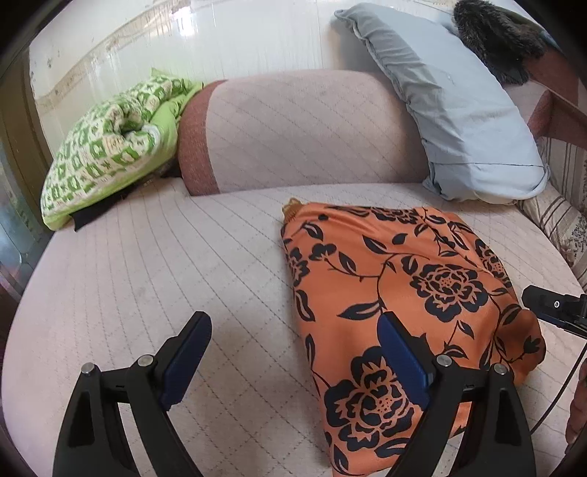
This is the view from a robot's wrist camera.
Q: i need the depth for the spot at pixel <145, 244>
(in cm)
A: about 33.1 centimeters
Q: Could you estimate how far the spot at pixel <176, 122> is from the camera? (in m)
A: about 0.388 meters
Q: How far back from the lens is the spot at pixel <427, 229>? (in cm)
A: about 22.6 centimeters
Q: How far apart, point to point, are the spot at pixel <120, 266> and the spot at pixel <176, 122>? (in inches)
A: about 12.8 inches
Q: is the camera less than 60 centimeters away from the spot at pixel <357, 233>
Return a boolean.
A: true
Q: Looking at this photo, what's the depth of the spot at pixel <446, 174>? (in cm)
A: about 28.3 centimeters
